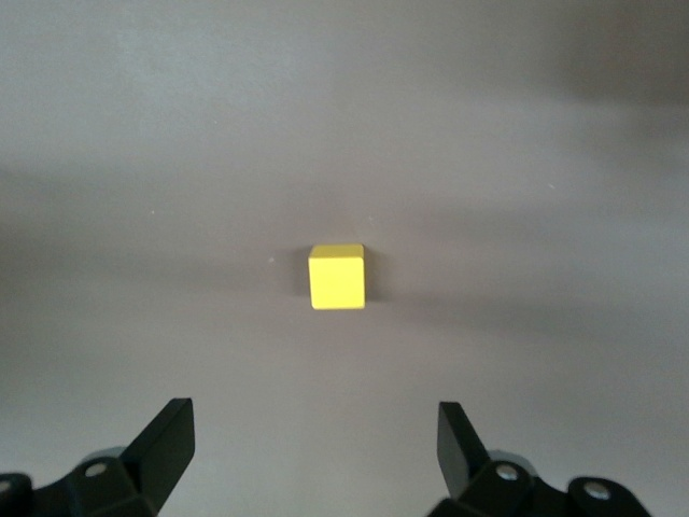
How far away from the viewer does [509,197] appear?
401 mm

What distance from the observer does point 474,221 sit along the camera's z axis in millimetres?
410

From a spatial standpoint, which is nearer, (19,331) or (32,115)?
(32,115)

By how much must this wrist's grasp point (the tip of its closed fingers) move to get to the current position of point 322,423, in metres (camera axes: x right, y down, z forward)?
(-0.019, 0.135, 0.331)

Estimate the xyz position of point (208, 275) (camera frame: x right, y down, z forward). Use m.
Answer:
(-0.149, 0.016, 0.446)

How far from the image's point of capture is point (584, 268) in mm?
417

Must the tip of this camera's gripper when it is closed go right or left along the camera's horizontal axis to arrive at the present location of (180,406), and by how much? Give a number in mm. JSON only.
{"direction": "left", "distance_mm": 46}

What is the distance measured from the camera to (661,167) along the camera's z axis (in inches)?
15.11

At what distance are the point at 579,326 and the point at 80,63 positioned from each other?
56.1cm

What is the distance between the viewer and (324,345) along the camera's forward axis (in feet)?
1.52

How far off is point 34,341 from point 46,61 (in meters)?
0.31

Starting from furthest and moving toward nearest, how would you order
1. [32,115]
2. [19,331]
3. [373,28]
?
[19,331], [32,115], [373,28]

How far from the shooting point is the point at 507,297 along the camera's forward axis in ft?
1.42

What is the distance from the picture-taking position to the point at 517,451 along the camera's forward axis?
489 mm

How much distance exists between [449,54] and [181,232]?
31.2 centimetres

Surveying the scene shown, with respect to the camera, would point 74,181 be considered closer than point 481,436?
Yes

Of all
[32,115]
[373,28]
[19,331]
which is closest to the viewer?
[373,28]

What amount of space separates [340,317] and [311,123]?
20.1 centimetres

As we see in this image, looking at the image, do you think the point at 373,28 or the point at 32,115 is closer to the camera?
the point at 373,28

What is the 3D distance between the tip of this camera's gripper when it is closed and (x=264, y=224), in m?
0.29

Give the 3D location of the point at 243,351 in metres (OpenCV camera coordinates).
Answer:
(-0.117, 0.104, 0.472)

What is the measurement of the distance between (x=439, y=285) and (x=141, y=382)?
0.37 metres

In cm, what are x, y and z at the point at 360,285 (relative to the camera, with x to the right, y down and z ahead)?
(1.2, 2.4, 38.5)

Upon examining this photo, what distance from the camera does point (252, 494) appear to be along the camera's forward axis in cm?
53.6

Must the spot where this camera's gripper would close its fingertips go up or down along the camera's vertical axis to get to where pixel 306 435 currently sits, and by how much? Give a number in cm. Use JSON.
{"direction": "down", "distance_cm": 15.2}

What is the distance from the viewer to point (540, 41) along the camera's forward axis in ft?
1.18

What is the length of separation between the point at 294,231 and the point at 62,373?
0.34 meters
